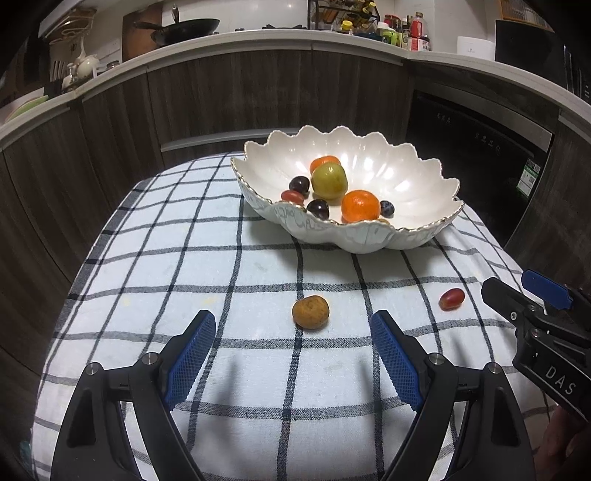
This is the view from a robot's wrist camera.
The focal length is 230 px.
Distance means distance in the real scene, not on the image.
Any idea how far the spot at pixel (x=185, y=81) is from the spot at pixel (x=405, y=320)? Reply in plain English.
The 3D distance between the spot at pixel (x=185, y=81) and the spot at pixel (x=405, y=320) comes to 892 millimeters.
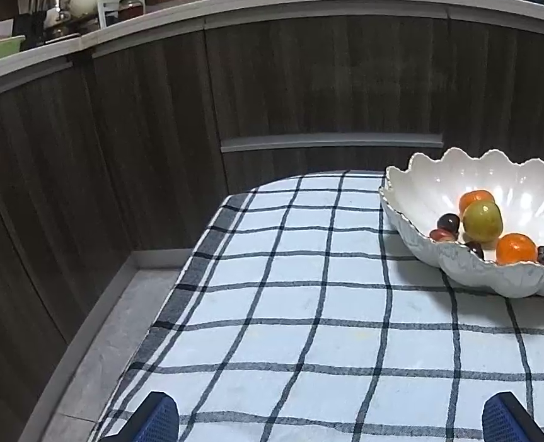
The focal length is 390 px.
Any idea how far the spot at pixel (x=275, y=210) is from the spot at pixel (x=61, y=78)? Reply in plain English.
The 3D distance between the spot at pixel (x=275, y=210) and the spot at pixel (x=61, y=78) comes to 789 millimeters.
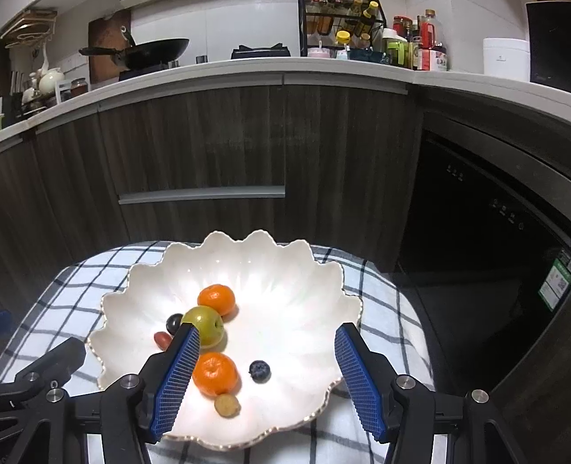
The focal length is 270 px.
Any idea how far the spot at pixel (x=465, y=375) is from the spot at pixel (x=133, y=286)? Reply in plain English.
The 3D distance between the spot at pixel (x=465, y=375) and the spot at pixel (x=133, y=286) comes to 668 millimeters.
